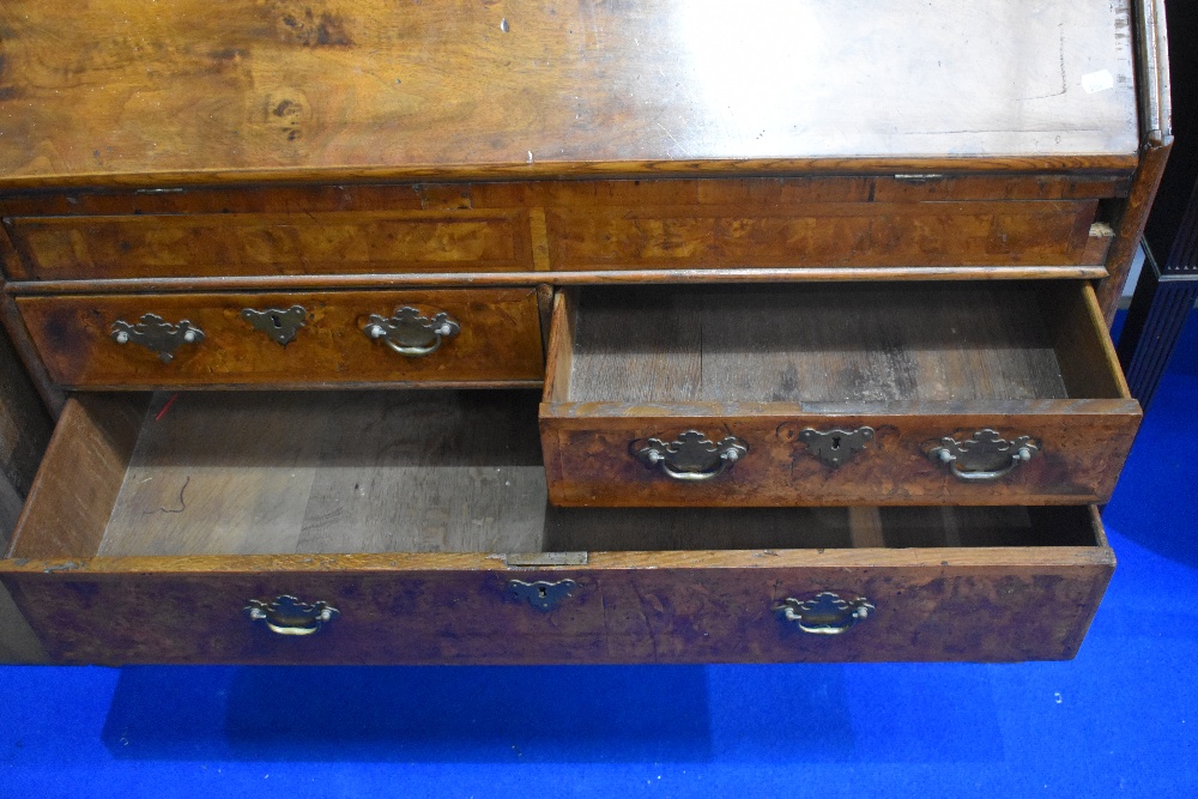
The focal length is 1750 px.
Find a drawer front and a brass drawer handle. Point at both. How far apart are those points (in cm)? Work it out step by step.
Drawer front: pixel (839, 458), depth ≈ 130.6 cm
Brass drawer handle: pixel (984, 455), depth ≈ 130.0 cm
Gap across the image ≈ 10.7 cm
Depth gap = 130.6 - 130.0 = 0.6 cm
Total distance = √(gap across the image² + depth gap²) = √(10.7² + 0.6²) = 10.7 cm
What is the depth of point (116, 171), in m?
1.31
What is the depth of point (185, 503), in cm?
156.5
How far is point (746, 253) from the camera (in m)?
1.34
